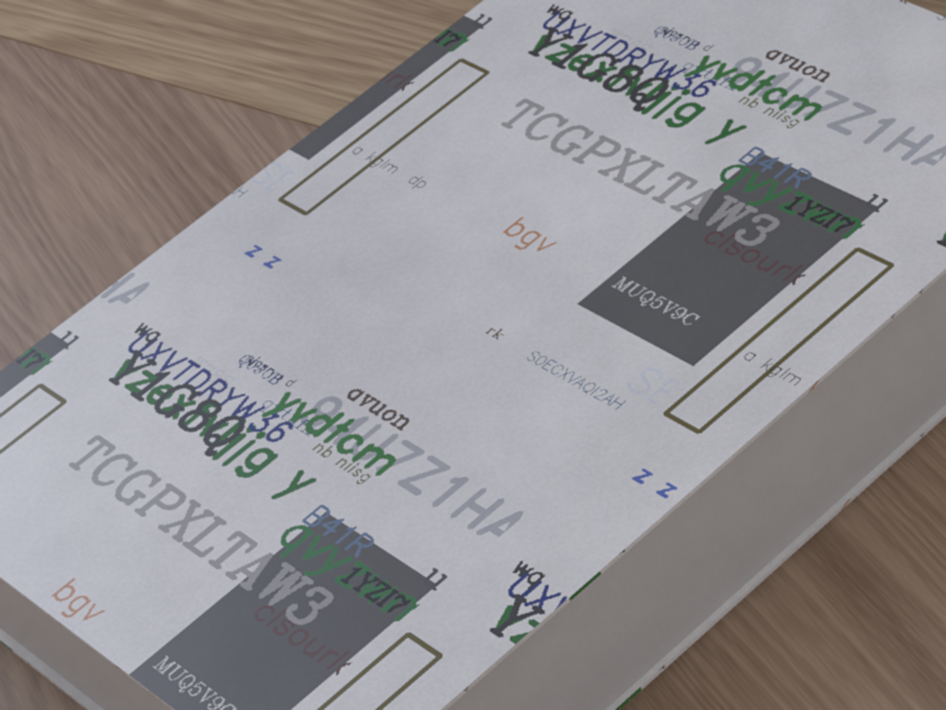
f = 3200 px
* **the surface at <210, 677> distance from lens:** 23.7 inches.
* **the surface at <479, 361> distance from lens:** 25.5 inches.
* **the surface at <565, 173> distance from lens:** 27.0 inches.
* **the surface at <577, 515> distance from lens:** 24.0 inches.
